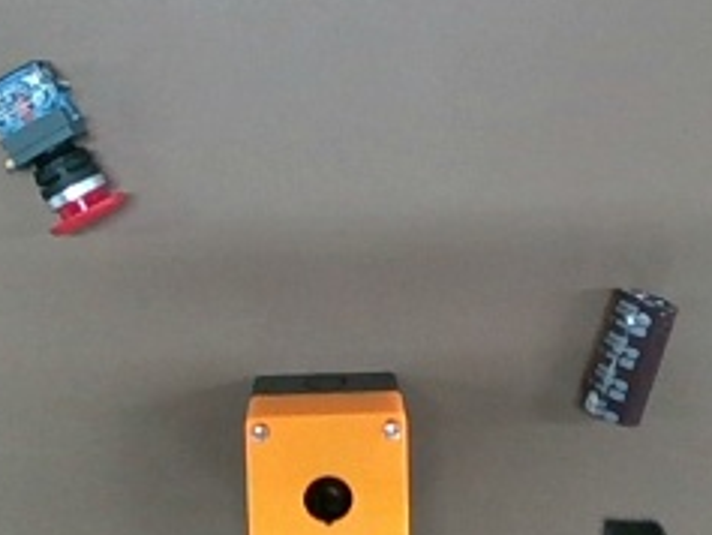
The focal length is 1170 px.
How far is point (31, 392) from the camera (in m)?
0.574
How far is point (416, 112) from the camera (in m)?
0.565
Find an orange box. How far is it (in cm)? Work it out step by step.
Pixel: (328, 437)
Endpoints: (248, 481), (408, 476)
Size in the image = sqrt((408 - 248)^2 + (481 - 476)^2) = 160 px
Physical size ≈ 7.1 cm
Depth = focal length * physical size / size in the image = 1170 * 7.1 / 160 = 51.9 cm
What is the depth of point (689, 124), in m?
0.569
